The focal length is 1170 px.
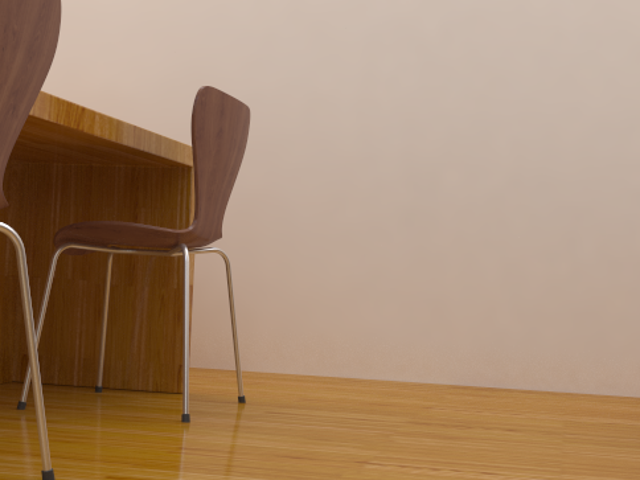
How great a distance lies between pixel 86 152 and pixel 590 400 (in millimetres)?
1534

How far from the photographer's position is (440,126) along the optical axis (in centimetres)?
352

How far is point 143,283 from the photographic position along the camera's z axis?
2893 millimetres

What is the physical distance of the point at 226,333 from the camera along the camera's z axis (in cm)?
364

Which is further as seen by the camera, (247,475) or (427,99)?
(427,99)

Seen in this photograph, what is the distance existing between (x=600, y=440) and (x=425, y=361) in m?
1.17

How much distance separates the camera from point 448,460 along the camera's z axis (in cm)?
201

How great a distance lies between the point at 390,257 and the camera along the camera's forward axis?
3.54 meters

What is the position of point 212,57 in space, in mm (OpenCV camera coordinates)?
(-338, -571, 3683)

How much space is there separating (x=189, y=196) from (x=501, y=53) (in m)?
1.15

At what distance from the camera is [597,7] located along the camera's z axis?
135 inches

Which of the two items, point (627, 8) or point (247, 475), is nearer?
point (247, 475)

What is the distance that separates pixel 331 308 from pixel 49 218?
0.98 m

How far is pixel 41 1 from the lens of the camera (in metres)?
1.56

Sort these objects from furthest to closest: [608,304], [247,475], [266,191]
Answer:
[266,191]
[608,304]
[247,475]

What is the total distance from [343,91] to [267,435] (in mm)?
1619

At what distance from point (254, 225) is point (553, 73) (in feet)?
3.31

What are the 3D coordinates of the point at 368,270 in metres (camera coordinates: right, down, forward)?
(0.15, 0.09, 3.55)

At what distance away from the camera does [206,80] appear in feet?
12.1

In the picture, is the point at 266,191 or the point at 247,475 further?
the point at 266,191

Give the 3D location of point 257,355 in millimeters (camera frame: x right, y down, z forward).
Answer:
(-194, 355, 3614)

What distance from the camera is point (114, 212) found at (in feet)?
9.57

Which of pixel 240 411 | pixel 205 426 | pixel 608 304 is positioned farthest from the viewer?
pixel 608 304
